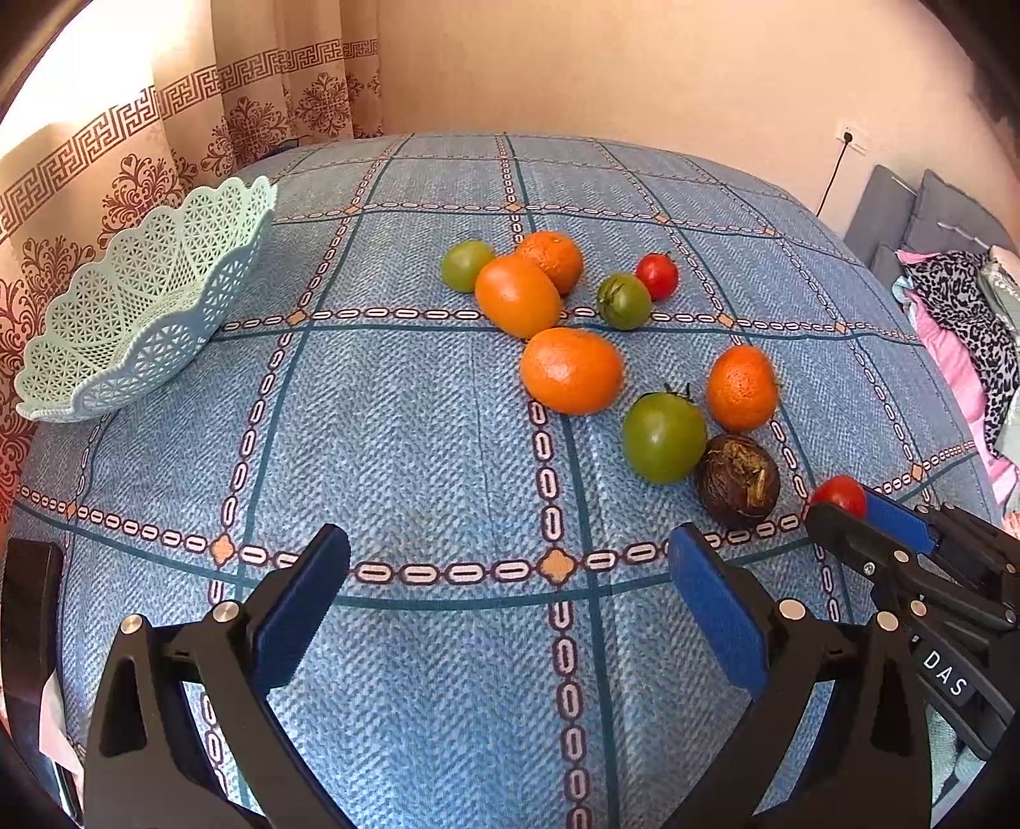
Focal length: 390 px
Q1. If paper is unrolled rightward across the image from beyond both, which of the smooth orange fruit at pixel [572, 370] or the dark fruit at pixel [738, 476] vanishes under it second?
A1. the dark fruit

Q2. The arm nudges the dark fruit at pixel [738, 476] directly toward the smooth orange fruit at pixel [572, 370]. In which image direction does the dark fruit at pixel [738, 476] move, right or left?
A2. left

